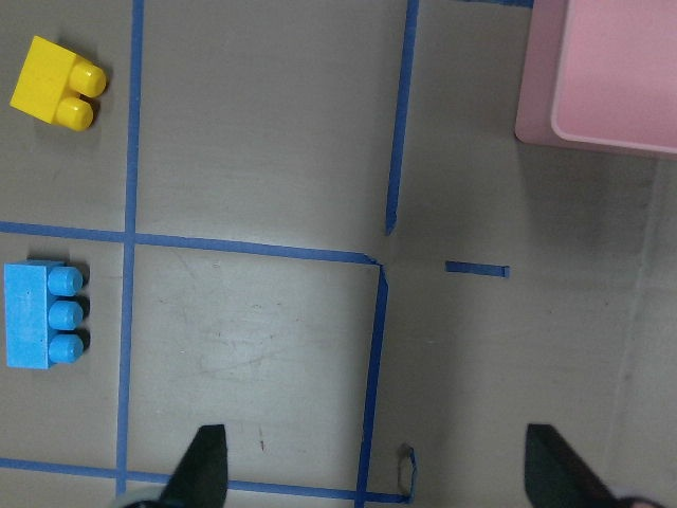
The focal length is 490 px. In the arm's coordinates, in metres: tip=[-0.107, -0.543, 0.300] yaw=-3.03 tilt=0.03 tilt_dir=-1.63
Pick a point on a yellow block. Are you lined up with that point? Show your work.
Yellow block: pixel (55, 74)
Going straight down, the gripper lands at: (355, 290)
Error right in the picture ≈ -0.249 m
Error up in the picture ≈ 0.192 m
Picture right, in the arm's axes = (cos(yaw), sin(yaw)) = (cos(-3.03), sin(-3.03)) = (-0.994, -0.111)
Picture up, in the arm's axes = (-sin(yaw), cos(yaw)) = (0.111, -0.994)
Move = error right × picture right + error up × picture up = -0.249 × (-0.994, -0.111) + 0.192 × (0.111, -0.994) = (0.269, -0.163) m
New position = tip + move = (-0.107, -0.543) + (0.269, -0.163) = (0.162, -0.706) m
Distance to move = √(0.269² + (-0.163)²) = 0.315 m
Lined up (within 0.02 m)? 0.315 ≥ 0.02, so no
